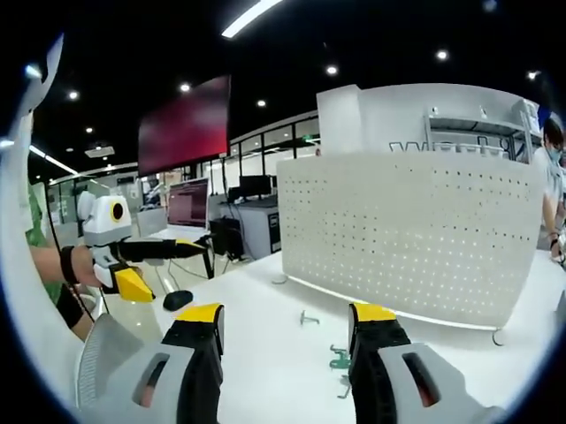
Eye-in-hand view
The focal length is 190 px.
depth to the dark mouse located at (177, 300):
42.3 cm.
depth to the spot at (289, 174):
51.4 cm.
depth to the green hook located at (342, 359):
25.7 cm.
depth to the grey hook located at (305, 318):
39.6 cm.
